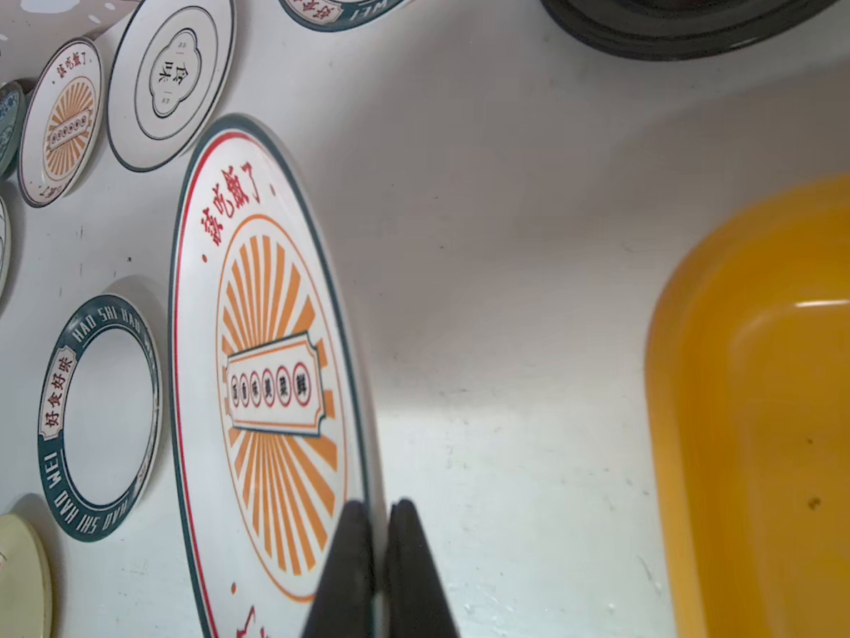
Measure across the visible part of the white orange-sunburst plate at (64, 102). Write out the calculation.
True size ≈ 17.9 cm
Opposite edges: (41, 207), (82, 39)
Apparent size = √((82 − 41)² + (207 − 39)²) = 173 px
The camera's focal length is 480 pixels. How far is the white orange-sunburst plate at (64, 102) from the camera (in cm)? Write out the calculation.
Distance from the camera = focal length × true size / apparent size = 480 × 17.9 / 173 = 49.7 cm
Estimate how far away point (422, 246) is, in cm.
27.3
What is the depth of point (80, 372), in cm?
43.5
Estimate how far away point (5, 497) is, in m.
0.485
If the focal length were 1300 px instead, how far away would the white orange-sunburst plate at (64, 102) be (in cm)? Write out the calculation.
Distance from the camera = focal length × true size / apparent size = 1300 × 17.9 / 173 = 134.5 cm
